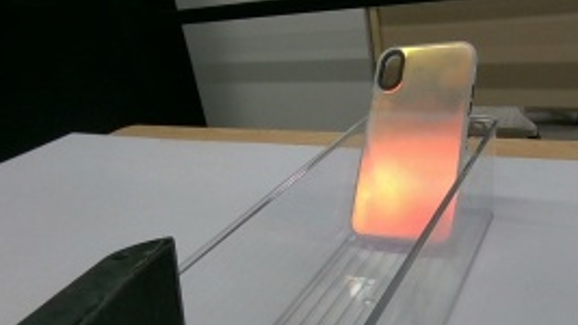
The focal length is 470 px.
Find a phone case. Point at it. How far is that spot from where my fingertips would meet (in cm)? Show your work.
Where the fingertips would meet: pixel (395, 251), depth ≈ 11.2 cm
Phone case: pixel (421, 89), depth ≈ 33.1 cm
Ahead = object depth - fingertip depth = 33.1 - 11.2 = 21.9 cm
Right of the fingertips ≈ 3.5 cm
Down from the fingertips ≈ -10.1 cm
Distance = sqrt(ahead^2 + right^2 + down^2) = sqrt(21.9^2 + 3.5^2 + (-10.1)^2) = 24.4 cm
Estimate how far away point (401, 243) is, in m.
0.32
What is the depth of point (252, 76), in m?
1.74
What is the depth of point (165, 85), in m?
1.58
